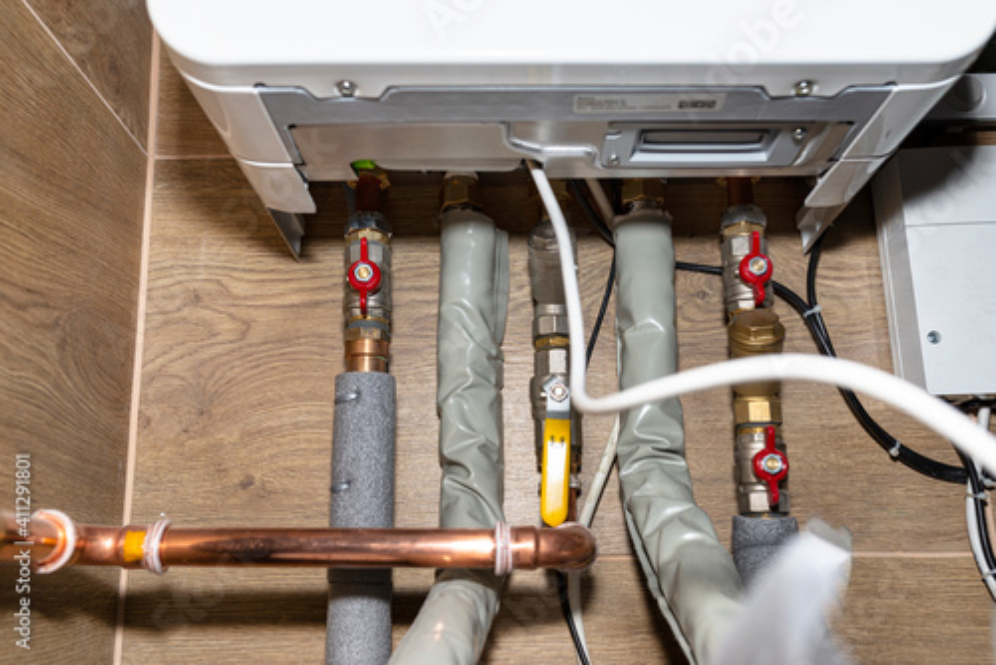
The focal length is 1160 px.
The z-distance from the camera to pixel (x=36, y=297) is 76.5 centimeters.
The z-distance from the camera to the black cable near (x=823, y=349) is 87.4 centimeters.
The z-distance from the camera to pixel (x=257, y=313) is 90.4 centimeters.
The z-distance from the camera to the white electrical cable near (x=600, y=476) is 85.1 centimeters.
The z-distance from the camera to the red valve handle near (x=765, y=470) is 80.8 centimeters.
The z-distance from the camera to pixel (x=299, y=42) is 63.6 centimeters.
